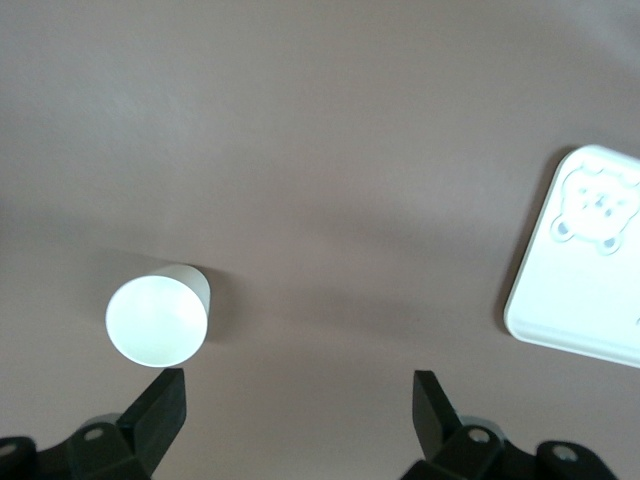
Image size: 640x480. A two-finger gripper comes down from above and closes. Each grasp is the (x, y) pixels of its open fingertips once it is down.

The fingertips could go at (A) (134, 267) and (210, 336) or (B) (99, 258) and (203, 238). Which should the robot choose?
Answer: A

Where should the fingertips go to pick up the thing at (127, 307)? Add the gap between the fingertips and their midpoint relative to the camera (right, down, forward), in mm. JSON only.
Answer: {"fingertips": [[122, 278], [211, 336]], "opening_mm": 90, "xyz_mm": [-134, 55, 334]}

